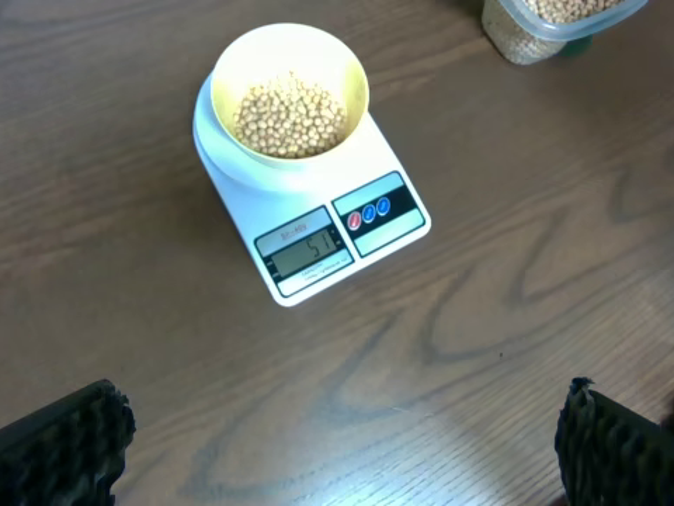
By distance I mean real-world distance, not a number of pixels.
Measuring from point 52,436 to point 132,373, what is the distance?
315mm

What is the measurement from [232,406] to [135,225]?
17.2 cm

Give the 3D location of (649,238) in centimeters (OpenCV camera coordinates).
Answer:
(30.0, -1.4, 42.7)

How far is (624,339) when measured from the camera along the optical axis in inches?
15.67

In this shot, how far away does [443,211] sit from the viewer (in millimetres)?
417

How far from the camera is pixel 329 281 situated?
0.38 meters

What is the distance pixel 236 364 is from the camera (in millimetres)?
367

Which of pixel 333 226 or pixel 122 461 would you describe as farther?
pixel 333 226

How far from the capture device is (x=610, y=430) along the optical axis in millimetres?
78

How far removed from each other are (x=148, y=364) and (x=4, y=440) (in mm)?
313

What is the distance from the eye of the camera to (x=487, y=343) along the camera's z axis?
387 millimetres

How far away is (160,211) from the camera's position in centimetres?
39.5

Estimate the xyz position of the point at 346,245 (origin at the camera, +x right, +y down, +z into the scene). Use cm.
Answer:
(0.8, -0.7, 38.3)

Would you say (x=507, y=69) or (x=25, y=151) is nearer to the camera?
(x=25, y=151)

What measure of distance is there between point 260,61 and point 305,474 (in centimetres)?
32.9

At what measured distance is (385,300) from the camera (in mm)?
390

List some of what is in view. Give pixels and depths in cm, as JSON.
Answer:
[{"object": "wooden table", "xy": [530, 281], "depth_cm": 40.5}, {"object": "pale yellow bowl", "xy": [233, 63], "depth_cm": 35.7}]
